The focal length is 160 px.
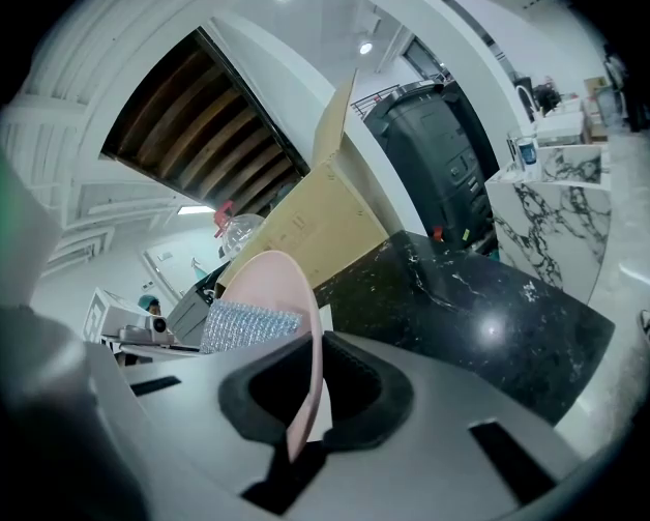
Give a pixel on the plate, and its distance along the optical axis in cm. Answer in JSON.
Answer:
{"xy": [274, 280], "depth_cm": 17.7}

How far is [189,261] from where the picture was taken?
2.354 meters

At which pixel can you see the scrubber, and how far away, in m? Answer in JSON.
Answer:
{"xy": [247, 325], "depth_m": 0.115}

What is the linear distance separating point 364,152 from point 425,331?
25.97 inches

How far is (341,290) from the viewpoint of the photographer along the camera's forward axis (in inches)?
15.88

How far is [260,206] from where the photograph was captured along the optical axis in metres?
2.320

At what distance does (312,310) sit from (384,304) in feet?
0.652

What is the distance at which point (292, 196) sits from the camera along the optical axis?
14.91 inches

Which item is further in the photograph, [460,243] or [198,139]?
[198,139]

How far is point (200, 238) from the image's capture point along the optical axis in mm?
2816

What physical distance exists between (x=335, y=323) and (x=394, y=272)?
0.164 metres

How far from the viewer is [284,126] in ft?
5.075

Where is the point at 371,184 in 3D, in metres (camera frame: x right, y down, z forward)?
(0.205, -0.336, 0.638)

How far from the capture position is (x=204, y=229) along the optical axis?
3.023 m

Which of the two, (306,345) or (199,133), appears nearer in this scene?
(306,345)

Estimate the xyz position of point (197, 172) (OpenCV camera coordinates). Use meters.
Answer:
(-1.424, -0.975, 1.303)

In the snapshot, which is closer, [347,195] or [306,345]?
[306,345]

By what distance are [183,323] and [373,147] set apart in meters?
1.338

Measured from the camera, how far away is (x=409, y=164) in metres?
0.654
